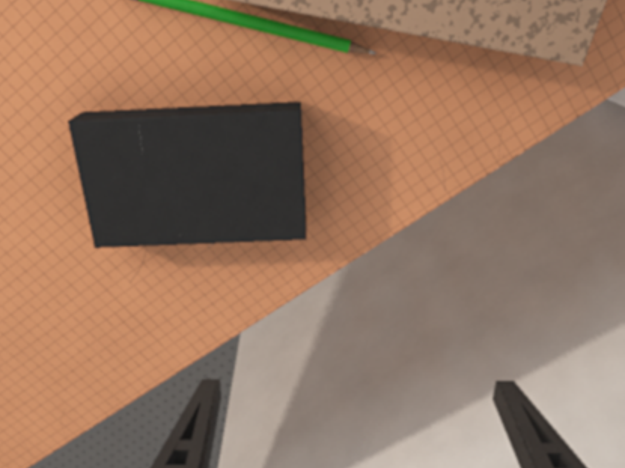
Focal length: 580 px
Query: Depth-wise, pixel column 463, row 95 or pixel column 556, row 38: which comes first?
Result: Pixel column 556, row 38.
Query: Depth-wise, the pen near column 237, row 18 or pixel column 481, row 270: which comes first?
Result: The pen near column 237, row 18.
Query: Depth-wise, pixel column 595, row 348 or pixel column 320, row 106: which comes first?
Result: Pixel column 320, row 106.
